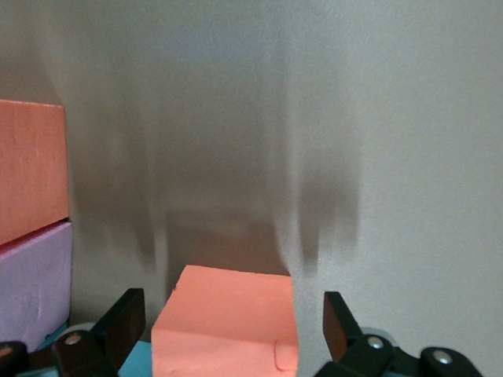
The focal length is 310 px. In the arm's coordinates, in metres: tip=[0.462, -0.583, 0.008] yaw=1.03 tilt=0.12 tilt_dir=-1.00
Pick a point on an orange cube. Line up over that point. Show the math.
Orange cube: at (228, 322)
Going straight down, the gripper lands at: (234, 306)
Error right in the image ≈ 0.002 m
Error up in the image ≈ 0.015 m, after correcting for the viewing angle (in raw pixels, the point is below the landing spot)
Image right, in the arm's axes = (cos(yaw), sin(yaw)) = (cos(1.03), sin(1.03)) = (0.515, 0.857)
Image up, in the arm's axes = (-sin(yaw), cos(yaw)) = (-0.857, 0.515)
Move = error right * image right + error up * image up = 0.002 * (0.515, 0.857) + 0.015 * (-0.857, 0.515) = (-0.012, 0.009) m
Target = tip + move = (0.462, -0.583) + (-0.012, 0.009) = (0.450, -0.574) m
Length of the move = sqrt((-0.012)^2 + 0.009^2) = 0.015 m
Lined up to begin with (within 0.02 m)? 0.015 < 0.02, so yes
